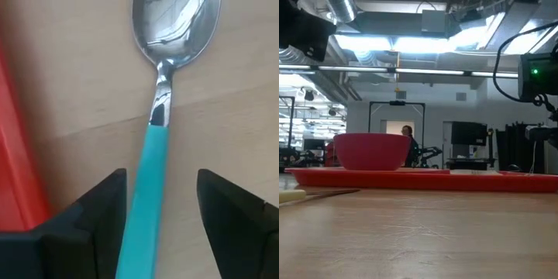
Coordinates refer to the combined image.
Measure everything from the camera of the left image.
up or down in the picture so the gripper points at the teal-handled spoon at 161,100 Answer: Up, as the camera sees it.
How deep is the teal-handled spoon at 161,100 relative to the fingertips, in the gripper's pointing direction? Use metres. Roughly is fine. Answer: Roughly 0.02 m.
